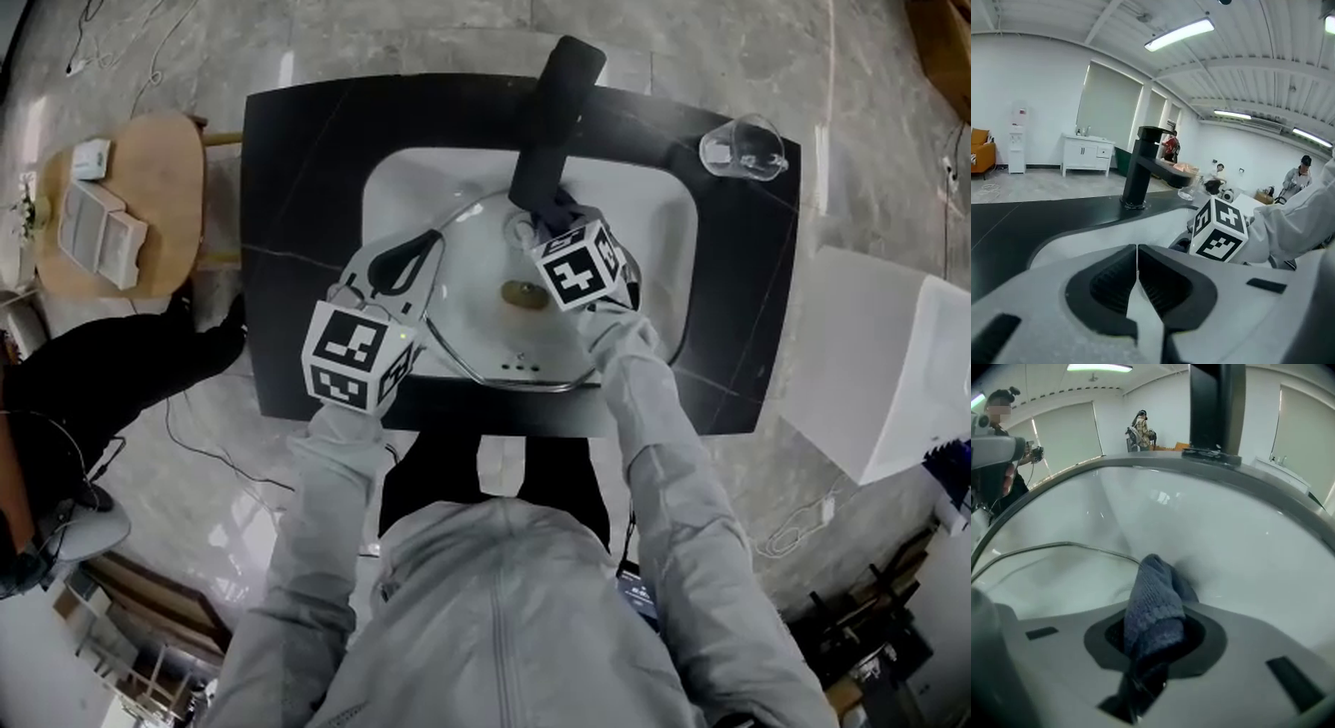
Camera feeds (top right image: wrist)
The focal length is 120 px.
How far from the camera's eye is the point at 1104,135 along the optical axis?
2705mm

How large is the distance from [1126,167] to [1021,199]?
2146 millimetres

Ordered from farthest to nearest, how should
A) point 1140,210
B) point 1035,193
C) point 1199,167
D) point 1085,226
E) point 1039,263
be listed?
point 1199,167, point 1035,193, point 1140,210, point 1085,226, point 1039,263

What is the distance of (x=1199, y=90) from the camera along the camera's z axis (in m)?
3.041

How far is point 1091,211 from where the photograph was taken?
0.208 m

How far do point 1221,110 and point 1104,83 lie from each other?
3359 mm

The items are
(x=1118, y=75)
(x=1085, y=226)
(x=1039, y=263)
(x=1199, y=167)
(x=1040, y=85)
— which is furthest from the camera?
(x=1199, y=167)

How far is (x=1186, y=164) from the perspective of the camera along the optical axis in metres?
3.370

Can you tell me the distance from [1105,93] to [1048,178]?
2.189 meters

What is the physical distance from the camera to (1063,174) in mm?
1898

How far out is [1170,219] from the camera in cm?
33.3

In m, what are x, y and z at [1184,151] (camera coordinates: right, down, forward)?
(1.252, -1.204, 4.875)

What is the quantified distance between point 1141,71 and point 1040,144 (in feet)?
9.054

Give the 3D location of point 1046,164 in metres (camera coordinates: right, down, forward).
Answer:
(-2.132, -0.387, 1.943)

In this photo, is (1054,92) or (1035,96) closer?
(1035,96)

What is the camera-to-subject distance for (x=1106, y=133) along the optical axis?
271.1 cm

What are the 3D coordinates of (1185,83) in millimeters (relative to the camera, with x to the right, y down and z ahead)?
(963, -2667, 2847)

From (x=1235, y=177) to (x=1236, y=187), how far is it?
35.7 cm

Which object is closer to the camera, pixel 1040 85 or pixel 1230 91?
pixel 1040 85

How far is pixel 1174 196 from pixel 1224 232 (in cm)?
27.2

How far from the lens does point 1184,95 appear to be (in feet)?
11.503

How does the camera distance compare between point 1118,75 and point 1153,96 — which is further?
point 1153,96

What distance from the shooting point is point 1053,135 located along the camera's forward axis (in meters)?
1.870
